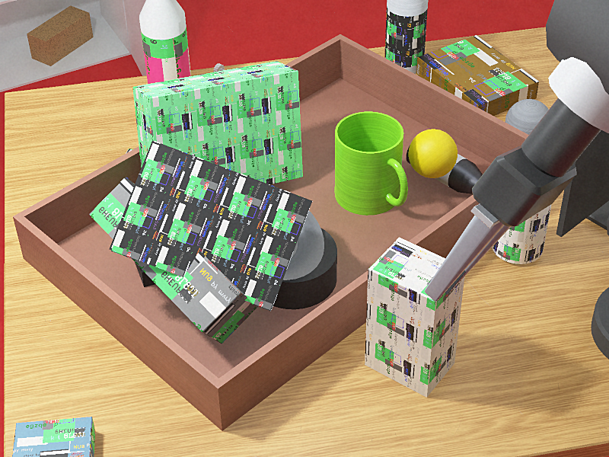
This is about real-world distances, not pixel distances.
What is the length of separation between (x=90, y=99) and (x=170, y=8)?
0.217 meters

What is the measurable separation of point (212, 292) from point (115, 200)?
6.97 inches

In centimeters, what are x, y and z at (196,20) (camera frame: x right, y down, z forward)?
(-34.2, -65.5, 354.3)

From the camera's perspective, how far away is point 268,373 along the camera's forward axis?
4.219ft

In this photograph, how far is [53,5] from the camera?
346.5 cm

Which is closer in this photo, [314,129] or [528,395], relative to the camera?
[528,395]

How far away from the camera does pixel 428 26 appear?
3501 millimetres

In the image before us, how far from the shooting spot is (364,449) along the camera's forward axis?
49.34 inches

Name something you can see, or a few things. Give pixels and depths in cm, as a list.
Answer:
- book (211, 222): 133.2 cm

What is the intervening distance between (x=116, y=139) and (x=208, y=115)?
259 mm

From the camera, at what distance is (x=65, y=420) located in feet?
4.116

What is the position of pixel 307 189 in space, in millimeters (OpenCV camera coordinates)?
(4, -55, 1582)

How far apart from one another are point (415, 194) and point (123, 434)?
54.4cm

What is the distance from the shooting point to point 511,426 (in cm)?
127.5

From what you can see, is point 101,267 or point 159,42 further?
point 159,42

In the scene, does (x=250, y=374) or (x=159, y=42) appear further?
(x=159, y=42)

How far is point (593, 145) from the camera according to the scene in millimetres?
1301

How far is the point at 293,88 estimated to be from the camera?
59.74 inches
